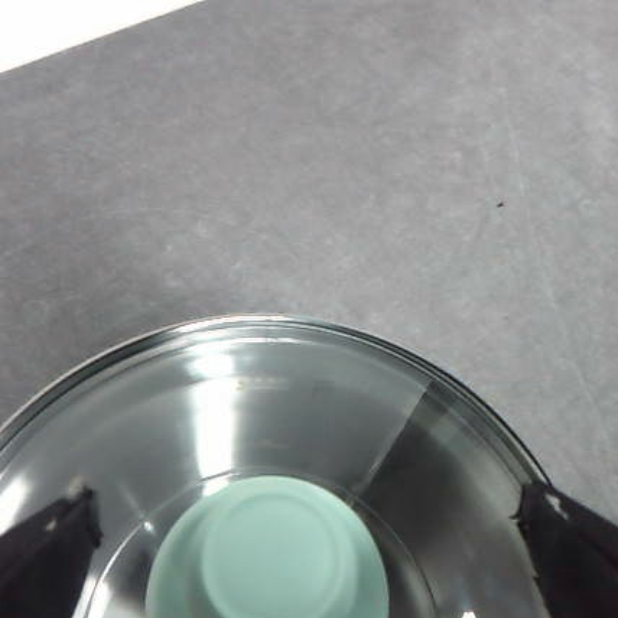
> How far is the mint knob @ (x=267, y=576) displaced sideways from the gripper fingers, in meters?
Left by 0.009 metres.
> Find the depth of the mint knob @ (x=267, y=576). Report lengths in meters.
0.117 metres.
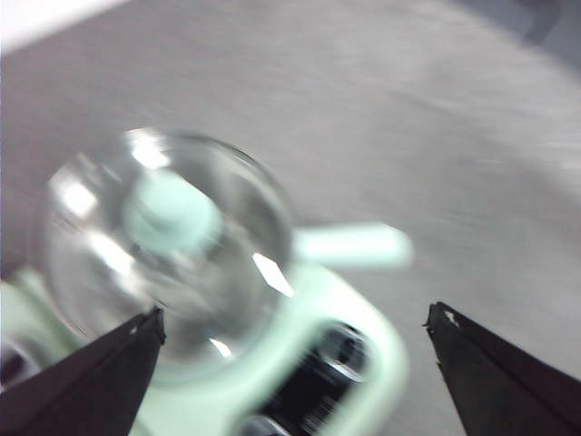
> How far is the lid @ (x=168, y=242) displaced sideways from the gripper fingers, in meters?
Left by 0.074 metres.
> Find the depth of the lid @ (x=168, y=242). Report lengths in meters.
0.234 metres.
